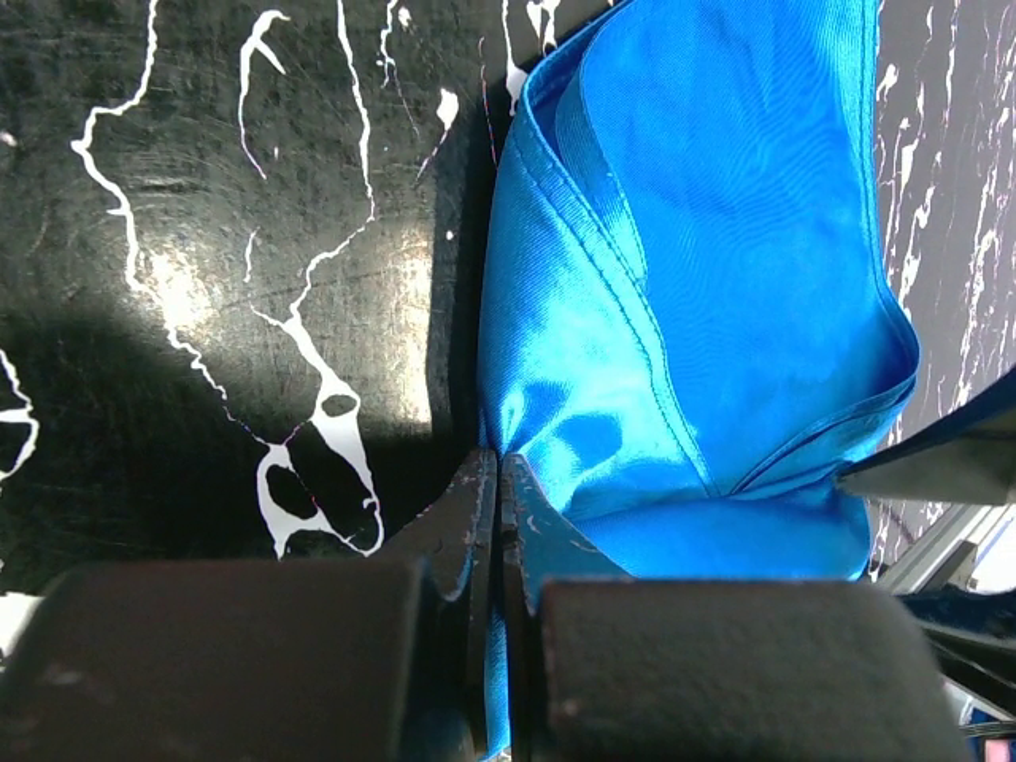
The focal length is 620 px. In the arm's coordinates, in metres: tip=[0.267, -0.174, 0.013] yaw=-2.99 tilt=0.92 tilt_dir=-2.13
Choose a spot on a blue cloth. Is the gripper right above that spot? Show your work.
Blue cloth: at (700, 342)
Going straight down, the gripper lands at: (489, 461)
Error right in the picture: about 0.085 m
Error up in the picture: about 0.022 m
Picture right, in the arm's axes = (cos(yaw), sin(yaw)) = (cos(-2.99), sin(-2.99)) = (-0.989, -0.151)
Picture up, in the arm's axes = (-sin(yaw), cos(yaw)) = (0.151, -0.989)
Move = error right * picture right + error up * picture up = 0.085 * (-0.989, -0.151) + 0.022 * (0.151, -0.989) = (-0.081, -0.035) m
New position = tip + move = (0.267, -0.174) + (-0.081, -0.035) = (0.186, -0.209) m
Distance to move = sqrt((-0.081)^2 + (-0.035)^2) = 0.088 m
Lined up (within 0.02 m)? 0.088 >= 0.02, so no
